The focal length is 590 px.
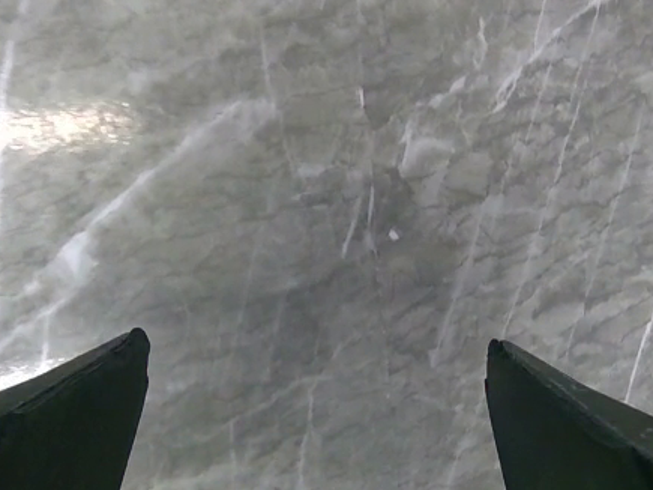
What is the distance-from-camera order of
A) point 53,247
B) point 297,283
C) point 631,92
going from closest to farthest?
point 53,247, point 297,283, point 631,92

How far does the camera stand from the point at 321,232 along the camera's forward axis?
0.767ft

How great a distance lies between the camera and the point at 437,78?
0.24 m

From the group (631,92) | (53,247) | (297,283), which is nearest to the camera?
(53,247)

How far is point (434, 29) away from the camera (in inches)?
9.28

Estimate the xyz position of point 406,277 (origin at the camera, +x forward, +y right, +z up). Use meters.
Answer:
(0.244, 0.033, -0.014)

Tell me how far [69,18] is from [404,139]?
12.8cm

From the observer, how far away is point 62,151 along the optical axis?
0.685 feet

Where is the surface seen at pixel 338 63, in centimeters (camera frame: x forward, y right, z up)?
(22.8, 0.5, 6.9)

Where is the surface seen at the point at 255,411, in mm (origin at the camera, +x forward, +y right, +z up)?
(235, -29, -67)

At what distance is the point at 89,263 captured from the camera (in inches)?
8.45

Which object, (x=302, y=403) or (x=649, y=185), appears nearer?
(x=302, y=403)

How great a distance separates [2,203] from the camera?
8.10 inches

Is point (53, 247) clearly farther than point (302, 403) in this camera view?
No

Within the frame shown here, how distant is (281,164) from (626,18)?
0.16 meters

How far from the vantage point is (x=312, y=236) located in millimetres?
233

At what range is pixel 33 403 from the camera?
9.7 centimetres

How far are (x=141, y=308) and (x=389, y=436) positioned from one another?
0.12 meters

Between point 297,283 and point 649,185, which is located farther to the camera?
point 649,185

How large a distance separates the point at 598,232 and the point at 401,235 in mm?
95

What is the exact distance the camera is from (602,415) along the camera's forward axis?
3.62 inches

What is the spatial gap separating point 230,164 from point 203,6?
0.06 m

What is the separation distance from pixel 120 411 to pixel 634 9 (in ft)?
0.85
